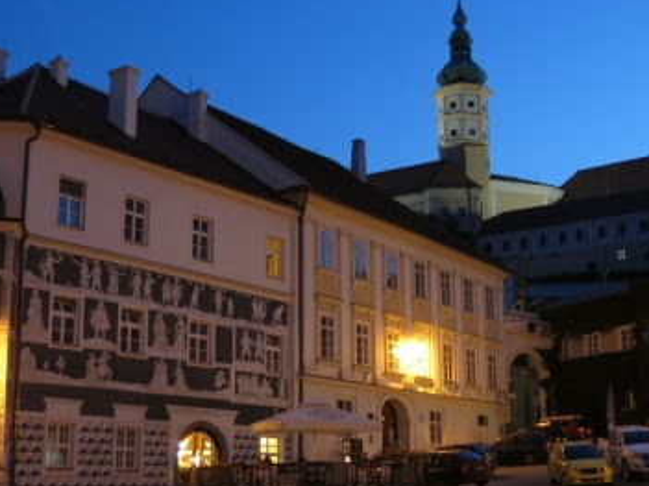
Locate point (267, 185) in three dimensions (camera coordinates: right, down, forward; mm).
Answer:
(-2108, -2121, 41267)

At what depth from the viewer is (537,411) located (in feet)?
205

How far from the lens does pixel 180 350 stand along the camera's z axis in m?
34.1

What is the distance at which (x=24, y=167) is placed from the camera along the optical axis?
30.8 meters

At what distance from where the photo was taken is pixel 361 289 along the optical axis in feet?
141

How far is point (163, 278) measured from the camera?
112 ft

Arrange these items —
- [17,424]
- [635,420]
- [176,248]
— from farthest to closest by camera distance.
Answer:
[635,420]
[176,248]
[17,424]

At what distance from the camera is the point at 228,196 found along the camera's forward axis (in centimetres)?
3739

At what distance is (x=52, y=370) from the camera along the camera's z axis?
98.6ft

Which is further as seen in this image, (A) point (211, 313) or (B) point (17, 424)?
(A) point (211, 313)

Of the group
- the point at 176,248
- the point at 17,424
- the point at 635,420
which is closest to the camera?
the point at 17,424

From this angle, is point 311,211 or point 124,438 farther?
point 311,211

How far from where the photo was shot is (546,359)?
60.2 meters

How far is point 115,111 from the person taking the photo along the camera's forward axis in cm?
3642

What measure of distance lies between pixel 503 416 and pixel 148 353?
24.4 meters

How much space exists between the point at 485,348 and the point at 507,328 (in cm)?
597

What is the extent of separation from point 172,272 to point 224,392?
4230 millimetres

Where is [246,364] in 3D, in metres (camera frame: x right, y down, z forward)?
(-2.55, 4.03, 36.55)

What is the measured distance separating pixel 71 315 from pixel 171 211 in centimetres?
543

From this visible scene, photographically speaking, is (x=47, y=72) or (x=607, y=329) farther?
(x=607, y=329)

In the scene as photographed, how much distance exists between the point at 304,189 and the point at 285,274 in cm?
329

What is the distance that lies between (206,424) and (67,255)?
23.2 feet

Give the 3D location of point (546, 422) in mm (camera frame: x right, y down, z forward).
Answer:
(10077, 8161, 49363)
